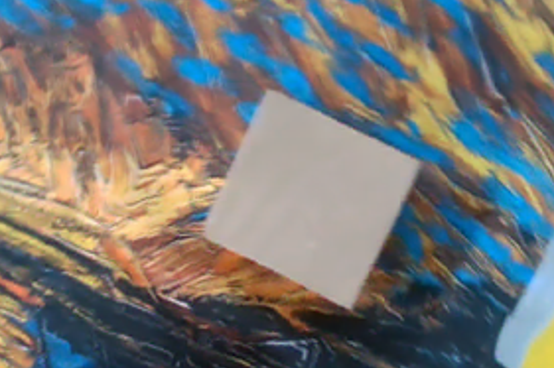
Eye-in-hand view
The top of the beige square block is 6 centimeters above the tabletop.
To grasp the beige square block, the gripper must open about 6 centimeters.
